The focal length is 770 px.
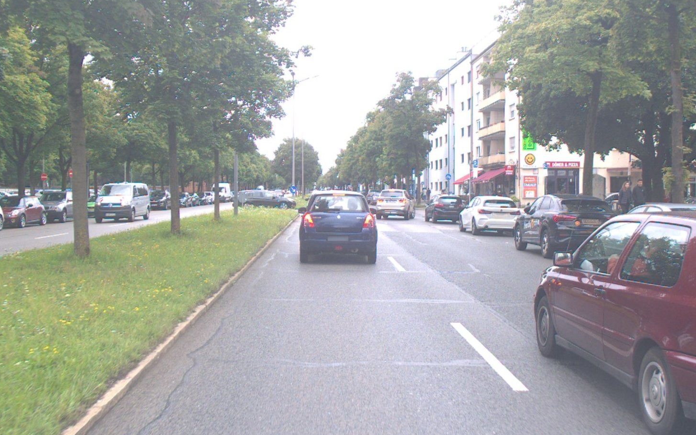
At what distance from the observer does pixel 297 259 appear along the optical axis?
1756cm

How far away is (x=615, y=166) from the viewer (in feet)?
215

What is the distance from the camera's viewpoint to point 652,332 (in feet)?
16.6

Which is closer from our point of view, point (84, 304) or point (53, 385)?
point (53, 385)

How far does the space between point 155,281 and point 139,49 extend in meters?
4.15

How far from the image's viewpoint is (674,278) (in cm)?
544

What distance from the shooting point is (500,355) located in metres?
7.36

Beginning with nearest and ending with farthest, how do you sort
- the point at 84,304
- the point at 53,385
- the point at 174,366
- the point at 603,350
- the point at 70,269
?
the point at 53,385 → the point at 603,350 → the point at 174,366 → the point at 84,304 → the point at 70,269

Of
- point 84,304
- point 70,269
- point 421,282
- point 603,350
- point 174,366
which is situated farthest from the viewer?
point 421,282

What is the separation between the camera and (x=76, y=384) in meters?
5.17

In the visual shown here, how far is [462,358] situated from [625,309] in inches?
79.2

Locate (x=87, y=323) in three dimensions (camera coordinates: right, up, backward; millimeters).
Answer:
(-2461, -960, -7310)

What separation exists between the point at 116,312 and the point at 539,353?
4191 mm

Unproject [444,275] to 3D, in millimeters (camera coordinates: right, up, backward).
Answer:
(1812, -1036, -14577)

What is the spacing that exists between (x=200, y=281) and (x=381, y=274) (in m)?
4.46

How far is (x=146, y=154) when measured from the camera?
69901mm

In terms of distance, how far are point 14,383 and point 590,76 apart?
22956 mm

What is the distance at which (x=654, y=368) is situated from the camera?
198 inches

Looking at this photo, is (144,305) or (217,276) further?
(217,276)

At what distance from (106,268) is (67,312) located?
3.83 metres

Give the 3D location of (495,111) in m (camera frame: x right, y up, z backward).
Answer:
(14.68, 10.10, -76.43)

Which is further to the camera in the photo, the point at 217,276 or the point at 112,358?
the point at 217,276

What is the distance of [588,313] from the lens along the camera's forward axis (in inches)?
239
